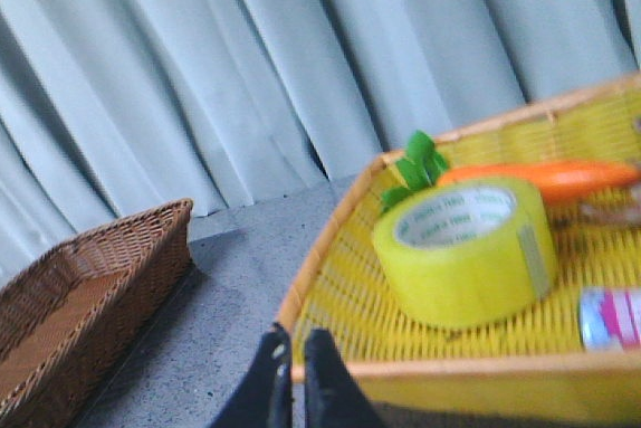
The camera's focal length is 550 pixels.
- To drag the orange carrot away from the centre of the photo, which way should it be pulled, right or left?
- right
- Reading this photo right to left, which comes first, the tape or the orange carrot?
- the orange carrot
